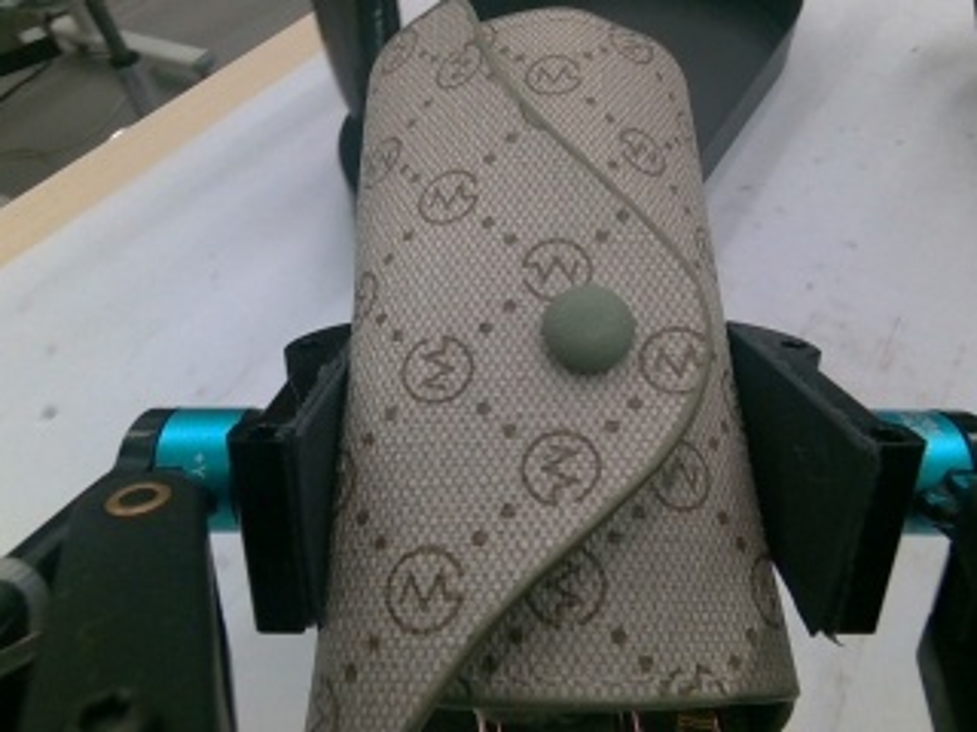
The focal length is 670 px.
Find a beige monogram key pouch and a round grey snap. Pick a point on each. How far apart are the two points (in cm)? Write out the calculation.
Beige monogram key pouch: at (541, 379), depth: about 7.5 cm
Round grey snap: at (587, 327), depth: about 7.4 cm
Offset across the image: about 0.8 cm
Depth offset = 7.5 - 7.4 = 0.1 cm
Straight-line distance = sqrt(offset across the image^2 + depth offset^2) = sqrt(0.8^2 + 0.1^2) = 0.8 cm
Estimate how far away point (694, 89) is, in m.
0.35
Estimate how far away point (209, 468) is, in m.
0.08
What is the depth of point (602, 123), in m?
0.09
